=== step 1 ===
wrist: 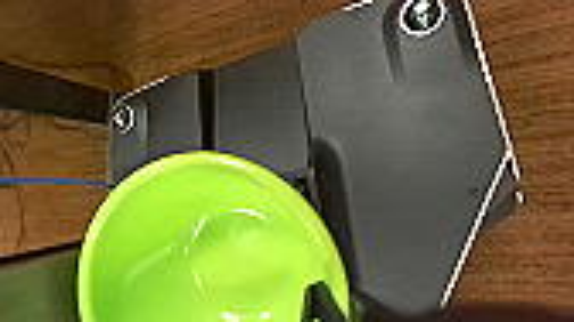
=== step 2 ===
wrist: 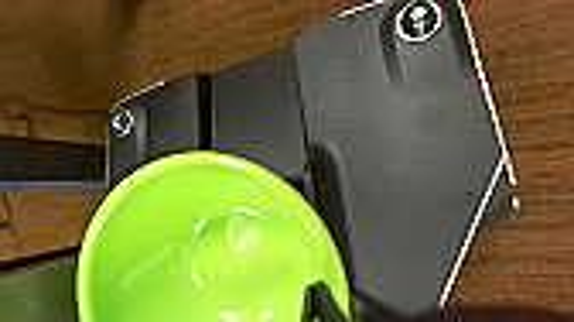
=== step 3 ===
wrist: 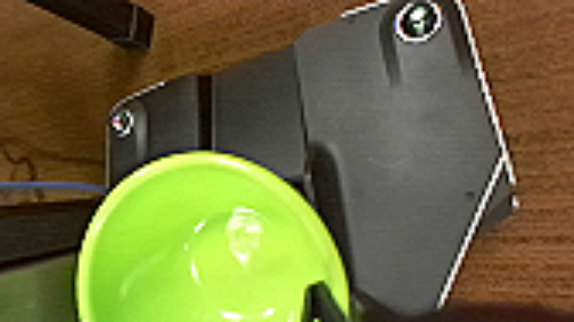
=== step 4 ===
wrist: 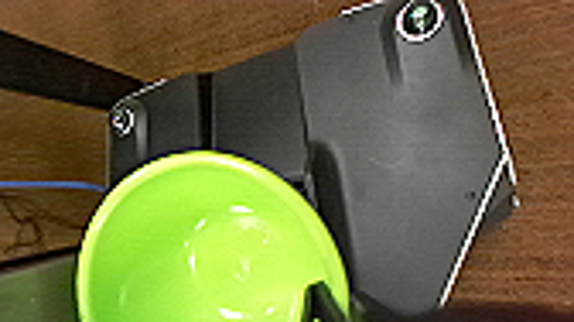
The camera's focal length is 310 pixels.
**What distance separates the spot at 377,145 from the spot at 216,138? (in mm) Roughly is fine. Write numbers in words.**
Two hundred eighty-seven millimetres

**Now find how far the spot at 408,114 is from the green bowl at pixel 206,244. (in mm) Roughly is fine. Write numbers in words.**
Three hundred twenty millimetres

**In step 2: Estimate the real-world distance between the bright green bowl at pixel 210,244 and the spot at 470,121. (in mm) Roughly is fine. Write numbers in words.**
Three hundred thirty-nine millimetres

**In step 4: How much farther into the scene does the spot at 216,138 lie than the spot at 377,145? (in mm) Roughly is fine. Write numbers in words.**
One hundred fifty-three millimetres

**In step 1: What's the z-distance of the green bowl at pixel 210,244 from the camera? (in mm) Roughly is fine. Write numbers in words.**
One hundred seventy millimetres

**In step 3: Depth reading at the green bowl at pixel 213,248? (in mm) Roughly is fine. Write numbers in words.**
One hundred sixty-seven millimetres

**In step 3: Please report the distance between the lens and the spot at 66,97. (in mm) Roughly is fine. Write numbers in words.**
One thousand twenty-seven millimetres

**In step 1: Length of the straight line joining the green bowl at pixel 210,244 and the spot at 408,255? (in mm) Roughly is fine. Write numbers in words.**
Two hundred seventy-three millimetres

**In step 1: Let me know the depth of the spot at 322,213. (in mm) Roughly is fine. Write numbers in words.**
Four hundred two millimetres

